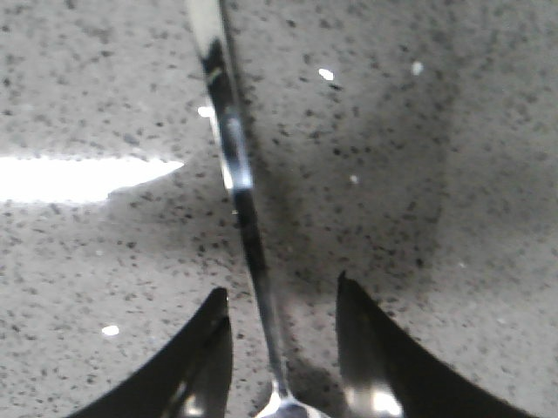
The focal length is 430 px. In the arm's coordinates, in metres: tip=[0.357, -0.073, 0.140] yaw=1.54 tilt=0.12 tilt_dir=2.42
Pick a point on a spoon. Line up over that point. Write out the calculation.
Spoon: pixel (206, 15)
Spot straight below the gripper: (279, 272)
Gap right in the picture ≈ -0.018 m
Gap up in the picture ≈ 0.079 m
Picture right, in the arm's axes = (cos(yaw), sin(yaw)) = (cos(1.54), sin(1.54)) = (0.031, 1.000)
Picture up, in the arm's axes = (-sin(yaw), cos(yaw)) = (-1.000, 0.031)
Move = gap right × picture right + gap up × picture up = -0.018 × (0.031, 1.000) + 0.079 × (-1.000, 0.031) = (-0.080, -0.016) m
Target = tip + move = (0.357, -0.073) + (-0.080, -0.016) = (0.277, -0.089) m
Length of the move = √((-0.080)² + (-0.016)²) = 0.082 m
Lined up to begin with (within 0.02 m)? 0.082 ≥ 0.02, so no
